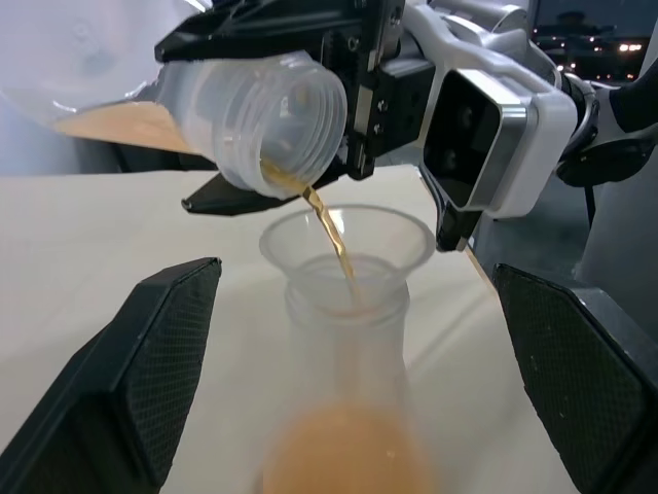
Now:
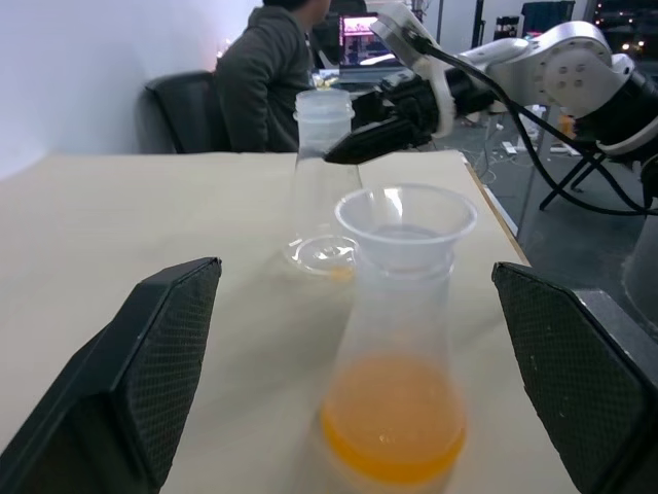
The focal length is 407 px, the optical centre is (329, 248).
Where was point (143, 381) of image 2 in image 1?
on the gripper
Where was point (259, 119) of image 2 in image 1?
hidden
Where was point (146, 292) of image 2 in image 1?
on the gripper
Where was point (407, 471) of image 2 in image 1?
out of view
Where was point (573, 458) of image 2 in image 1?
on the gripper
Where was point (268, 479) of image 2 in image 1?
out of view
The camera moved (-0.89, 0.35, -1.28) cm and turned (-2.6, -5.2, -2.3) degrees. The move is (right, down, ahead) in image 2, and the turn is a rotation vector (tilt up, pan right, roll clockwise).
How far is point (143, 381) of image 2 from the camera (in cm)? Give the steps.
In image 1: it moves with the camera, so can't triangulate
Depth by eye ≈ 6.1 cm
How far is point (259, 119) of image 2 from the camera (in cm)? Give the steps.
In image 1: hidden, so can't triangulate
Depth by eye ≈ 89.8 cm
